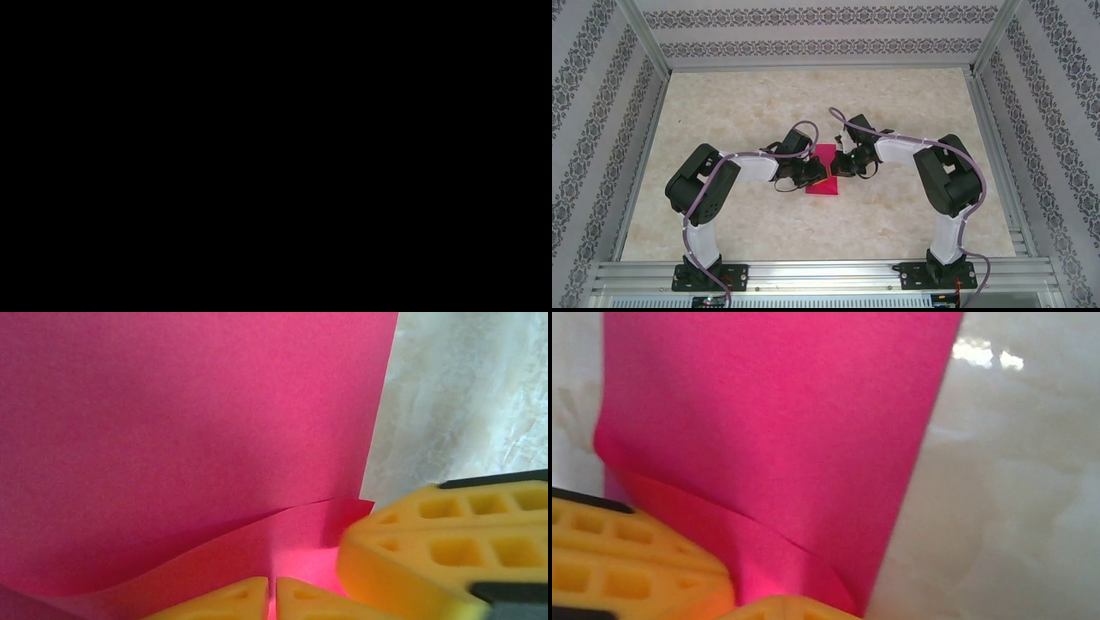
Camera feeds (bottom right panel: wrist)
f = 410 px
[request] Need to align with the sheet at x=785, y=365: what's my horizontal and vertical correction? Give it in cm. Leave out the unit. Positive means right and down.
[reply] [-0.1, -5.4]
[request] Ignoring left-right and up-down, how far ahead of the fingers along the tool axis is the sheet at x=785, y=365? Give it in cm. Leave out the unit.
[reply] 1.7
